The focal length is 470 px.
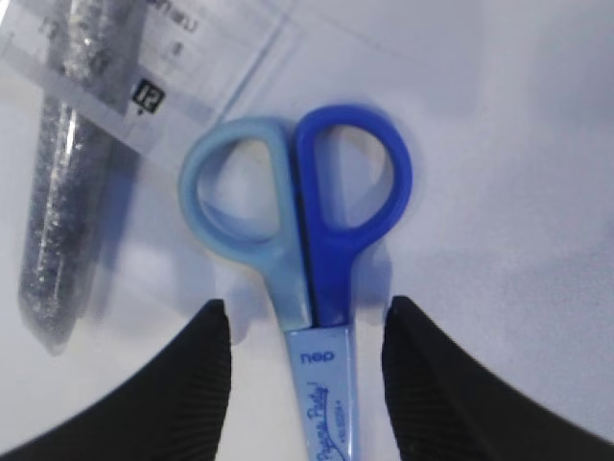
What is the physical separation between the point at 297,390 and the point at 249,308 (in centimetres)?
2.6

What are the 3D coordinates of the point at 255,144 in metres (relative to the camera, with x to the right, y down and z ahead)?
(-0.012, -0.016, 0.109)

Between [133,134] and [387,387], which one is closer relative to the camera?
[133,134]

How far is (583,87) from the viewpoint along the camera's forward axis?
0.341 ft

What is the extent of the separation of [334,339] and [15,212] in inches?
3.34

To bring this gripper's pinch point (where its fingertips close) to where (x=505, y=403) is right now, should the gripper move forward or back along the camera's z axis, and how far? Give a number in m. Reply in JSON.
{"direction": "back", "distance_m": 0.048}

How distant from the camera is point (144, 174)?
0.112m

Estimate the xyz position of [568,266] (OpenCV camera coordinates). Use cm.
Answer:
(6.6, 1.4, 12.1)

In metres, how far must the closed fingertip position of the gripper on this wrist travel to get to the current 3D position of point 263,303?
0.012

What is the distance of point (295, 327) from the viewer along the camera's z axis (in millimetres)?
120

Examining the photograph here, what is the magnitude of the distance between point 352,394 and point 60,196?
0.089 meters

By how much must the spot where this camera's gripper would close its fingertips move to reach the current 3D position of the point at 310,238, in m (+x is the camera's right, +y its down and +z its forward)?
(0.002, -0.019, -0.010)

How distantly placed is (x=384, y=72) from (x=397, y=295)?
0.057m

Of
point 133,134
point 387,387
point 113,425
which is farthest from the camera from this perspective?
point 387,387

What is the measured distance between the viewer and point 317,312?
120 millimetres

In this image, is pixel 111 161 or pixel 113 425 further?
pixel 111 161

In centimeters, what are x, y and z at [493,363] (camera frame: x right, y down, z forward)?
(5.2, 4.3, 13.4)

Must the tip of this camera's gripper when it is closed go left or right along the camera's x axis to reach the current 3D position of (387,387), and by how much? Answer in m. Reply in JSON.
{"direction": "right", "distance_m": 0.020}

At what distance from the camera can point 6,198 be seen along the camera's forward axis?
11.4 centimetres

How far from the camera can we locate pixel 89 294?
0.407ft

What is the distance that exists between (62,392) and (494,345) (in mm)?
124

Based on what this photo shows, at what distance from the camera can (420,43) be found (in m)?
0.100

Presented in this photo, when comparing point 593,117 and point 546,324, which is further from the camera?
point 546,324

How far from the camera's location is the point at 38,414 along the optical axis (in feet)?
0.463

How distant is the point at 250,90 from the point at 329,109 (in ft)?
0.059

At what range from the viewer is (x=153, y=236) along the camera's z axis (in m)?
0.118

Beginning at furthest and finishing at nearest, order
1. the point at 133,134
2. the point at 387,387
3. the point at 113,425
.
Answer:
the point at 387,387 → the point at 133,134 → the point at 113,425
